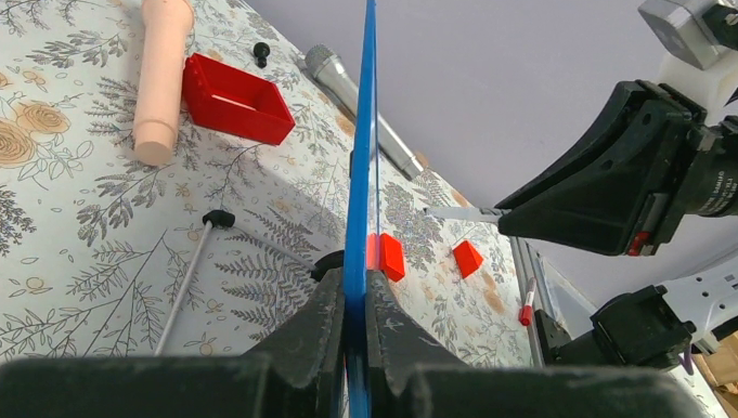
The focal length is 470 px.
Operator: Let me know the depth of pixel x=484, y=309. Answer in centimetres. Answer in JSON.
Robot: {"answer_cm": 56.7}
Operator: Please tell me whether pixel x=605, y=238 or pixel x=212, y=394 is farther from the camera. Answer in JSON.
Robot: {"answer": "pixel x=605, y=238"}
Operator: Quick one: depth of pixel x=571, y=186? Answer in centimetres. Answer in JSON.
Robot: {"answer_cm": 29.8}
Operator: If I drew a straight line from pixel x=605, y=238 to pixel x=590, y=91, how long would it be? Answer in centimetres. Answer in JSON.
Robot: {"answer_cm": 49.4}
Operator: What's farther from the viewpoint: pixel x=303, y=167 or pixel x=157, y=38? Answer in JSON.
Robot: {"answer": "pixel x=303, y=167"}
